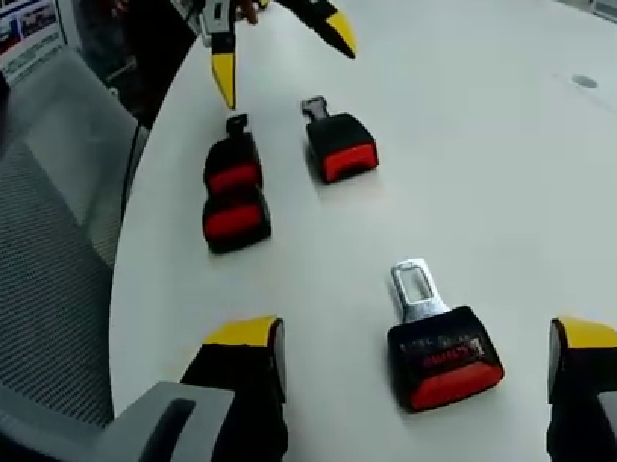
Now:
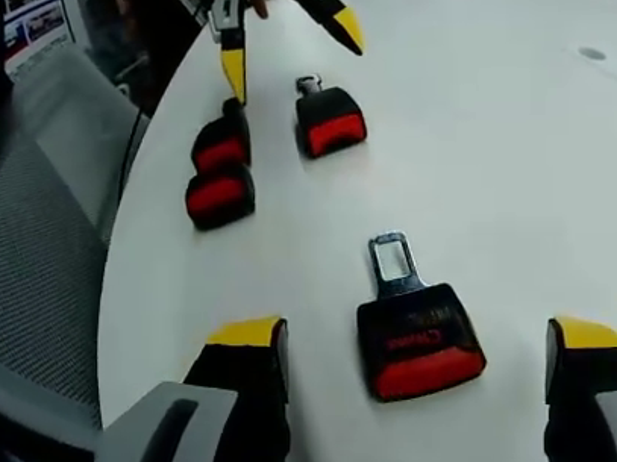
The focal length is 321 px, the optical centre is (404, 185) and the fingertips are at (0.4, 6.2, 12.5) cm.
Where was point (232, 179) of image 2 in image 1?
[249, 205]
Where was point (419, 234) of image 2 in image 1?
[435, 258]
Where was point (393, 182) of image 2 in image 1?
[406, 208]
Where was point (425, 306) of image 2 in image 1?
[449, 327]
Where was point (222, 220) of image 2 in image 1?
[239, 244]
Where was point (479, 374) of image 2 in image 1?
[498, 384]
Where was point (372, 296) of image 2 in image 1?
[397, 319]
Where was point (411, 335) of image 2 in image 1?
[441, 352]
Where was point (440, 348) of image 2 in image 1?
[466, 363]
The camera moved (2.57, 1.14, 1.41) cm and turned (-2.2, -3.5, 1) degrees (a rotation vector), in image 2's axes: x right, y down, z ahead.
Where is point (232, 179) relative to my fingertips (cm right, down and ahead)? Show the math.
Match in image 1: (249, 205)
Lens distortion: too large to triangulate
Estimated depth ≈ 20.7 cm
Right of the camera ≈ -12.3 cm
Down from the camera ≈ -0.4 cm
Offset = (right, down, depth) - fingertips = (-12.3, -0.4, 20.7) - (0.4, 6.2, 12.5) = (-12.7, -6.6, 8.2) cm
Between the fingers? no
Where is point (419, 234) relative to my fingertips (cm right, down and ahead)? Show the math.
Match in image 1: (435, 258)
Lens distortion: small
Corrected for the turn = (435, 258) rotated by (2.2, 3.5, -1) degrees = (456, 245)
Disparity in x = 456 - 419 = 37 px
Pixels from centre = 456 - 404 = 52 px
Depth = (focal length · move right - pixels from centre · move ahead) / disparity = (321 · 2.57 - 52 · 1.41) / 37 = (824.97 - 73.32) / 37 = 751.65 / 37 = 20.3 cm
Right of the camera = (x - centre x) · depth / focal length = (419 - 404) · 20.3 / 321 = 0.9 cm
Down from the camera = (y - centre y) · depth / focal length = (234 - 185) · 20.3 / 321 = 3.1 cm
Offset = (right, down, depth) - fingertips = (0.9, 3.1, 20.3) - (0.4, 6.2, 12.5) = (0.5, -3.1, 7.8) cm
Between the fingers? no
